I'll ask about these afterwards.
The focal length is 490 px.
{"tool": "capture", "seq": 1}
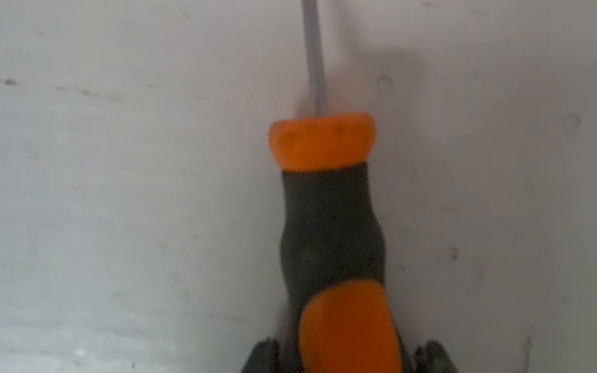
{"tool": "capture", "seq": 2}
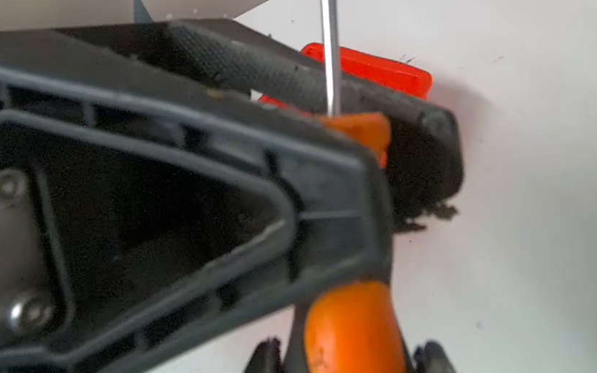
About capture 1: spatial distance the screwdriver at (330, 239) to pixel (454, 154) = 3.3 cm
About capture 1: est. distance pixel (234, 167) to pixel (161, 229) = 1.8 cm
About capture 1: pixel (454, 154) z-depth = 9.7 cm
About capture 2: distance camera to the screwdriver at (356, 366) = 8.3 cm
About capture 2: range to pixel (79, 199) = 9.8 cm
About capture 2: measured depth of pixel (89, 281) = 10.1 cm
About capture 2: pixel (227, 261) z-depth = 7.7 cm
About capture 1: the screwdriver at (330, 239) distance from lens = 8.3 cm
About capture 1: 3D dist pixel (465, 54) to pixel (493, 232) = 3.5 cm
